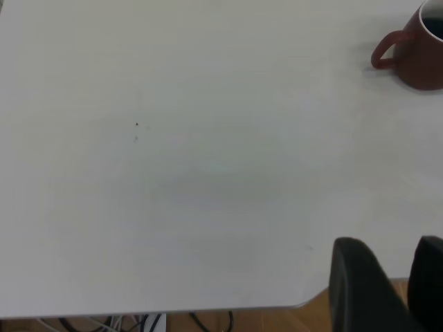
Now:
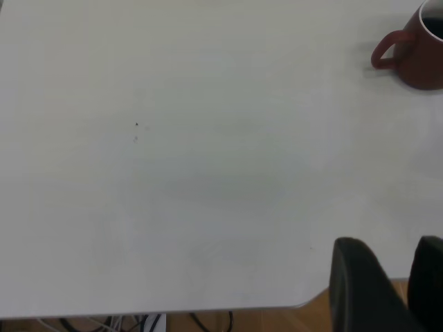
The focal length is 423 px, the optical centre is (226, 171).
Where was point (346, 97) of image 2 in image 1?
[346, 98]
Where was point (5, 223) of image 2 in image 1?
[4, 223]
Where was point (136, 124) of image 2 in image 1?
[136, 124]
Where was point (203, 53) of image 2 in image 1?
[203, 54]
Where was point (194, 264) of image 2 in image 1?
[193, 264]
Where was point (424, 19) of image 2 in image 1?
[424, 19]
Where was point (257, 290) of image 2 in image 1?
[256, 291]
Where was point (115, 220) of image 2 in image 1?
[114, 220]
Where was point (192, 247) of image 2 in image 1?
[191, 247]
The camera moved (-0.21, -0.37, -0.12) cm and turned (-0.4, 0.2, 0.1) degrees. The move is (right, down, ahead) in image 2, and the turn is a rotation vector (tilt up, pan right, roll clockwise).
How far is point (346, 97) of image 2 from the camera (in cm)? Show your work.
Match in image 1: (346, 98)
Lens distortion: small
Without the rotation = (346, 98) rotated by (0.4, -0.2, -0.1) degrees = (344, 95)
Parallax in x = 344 - 346 = -2 px, too small to triangulate
Depth by eye ≈ 55.6 cm
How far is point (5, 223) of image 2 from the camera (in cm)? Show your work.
Match in image 1: (4, 223)
Lens distortion: small
Without the rotation = (4, 223) rotated by (0.4, -0.2, -0.1) degrees = (2, 220)
Parallax in x = 2 - 5 = -3 px, too small to triangulate
Depth by eye ≈ 49.8 cm
